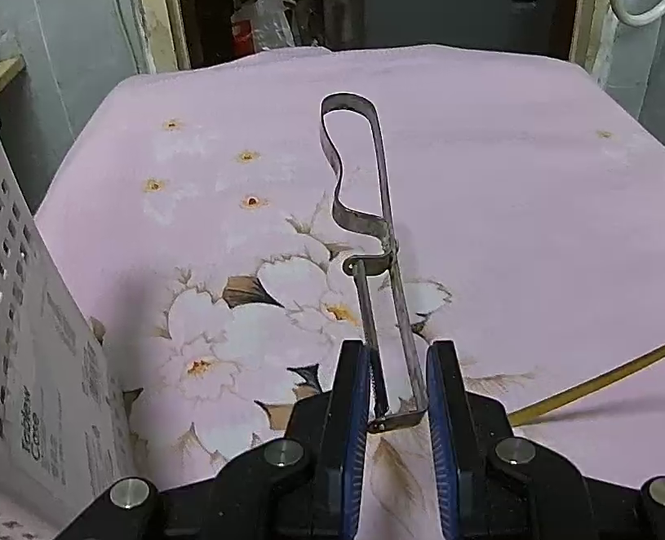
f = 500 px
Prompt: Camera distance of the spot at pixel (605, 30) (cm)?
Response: 68.2 centimetres

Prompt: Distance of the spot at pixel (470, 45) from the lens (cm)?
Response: 106.0 centimetres

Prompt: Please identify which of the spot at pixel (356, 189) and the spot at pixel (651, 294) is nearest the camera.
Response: the spot at pixel (651, 294)

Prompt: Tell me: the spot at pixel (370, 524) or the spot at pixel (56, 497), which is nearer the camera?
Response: the spot at pixel (56, 497)

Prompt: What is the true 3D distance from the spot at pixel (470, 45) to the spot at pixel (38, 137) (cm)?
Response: 93.7 centimetres

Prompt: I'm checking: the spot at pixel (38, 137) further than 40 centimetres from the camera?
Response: yes

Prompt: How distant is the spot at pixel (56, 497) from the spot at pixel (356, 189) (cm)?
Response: 23.8 centimetres

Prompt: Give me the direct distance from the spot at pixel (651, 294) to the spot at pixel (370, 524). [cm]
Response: 18.4 centimetres

